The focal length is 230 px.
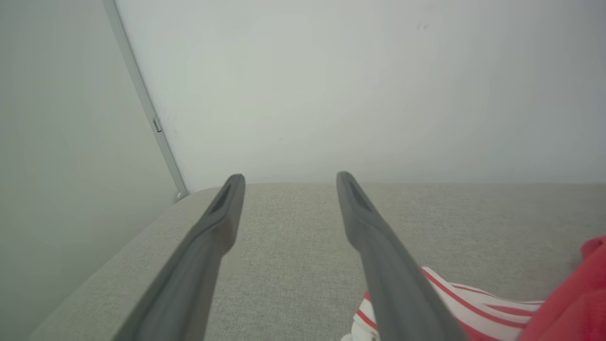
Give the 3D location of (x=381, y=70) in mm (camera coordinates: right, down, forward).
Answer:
(162, -189, 472)

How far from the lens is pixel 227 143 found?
624 millimetres

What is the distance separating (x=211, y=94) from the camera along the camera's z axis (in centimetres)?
57.4

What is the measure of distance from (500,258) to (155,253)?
0.412m

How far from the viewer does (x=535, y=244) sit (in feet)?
0.774

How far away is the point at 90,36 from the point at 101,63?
55 millimetres

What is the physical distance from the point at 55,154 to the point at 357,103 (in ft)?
1.950

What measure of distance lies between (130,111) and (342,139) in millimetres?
517

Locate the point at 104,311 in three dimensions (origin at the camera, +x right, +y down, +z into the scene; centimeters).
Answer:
(-21.4, 16.2, 23.7)

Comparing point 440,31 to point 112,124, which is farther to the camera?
point 112,124

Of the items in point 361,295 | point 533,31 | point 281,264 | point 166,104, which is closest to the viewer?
point 361,295

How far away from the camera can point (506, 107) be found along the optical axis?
0.449 meters

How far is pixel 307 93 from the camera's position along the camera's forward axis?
52.4 centimetres

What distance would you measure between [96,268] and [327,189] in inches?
19.97

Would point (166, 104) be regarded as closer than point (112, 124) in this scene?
No

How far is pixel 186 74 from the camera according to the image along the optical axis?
0.564 metres

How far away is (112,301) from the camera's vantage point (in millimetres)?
248

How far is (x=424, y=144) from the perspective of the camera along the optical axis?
1.682ft

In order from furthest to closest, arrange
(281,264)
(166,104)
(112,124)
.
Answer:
(166,104)
(112,124)
(281,264)

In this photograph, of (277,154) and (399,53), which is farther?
(277,154)

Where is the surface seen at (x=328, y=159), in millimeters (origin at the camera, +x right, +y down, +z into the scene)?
(66, -8, 578)

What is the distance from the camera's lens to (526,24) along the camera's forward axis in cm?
38.8

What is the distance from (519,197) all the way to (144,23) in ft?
2.651
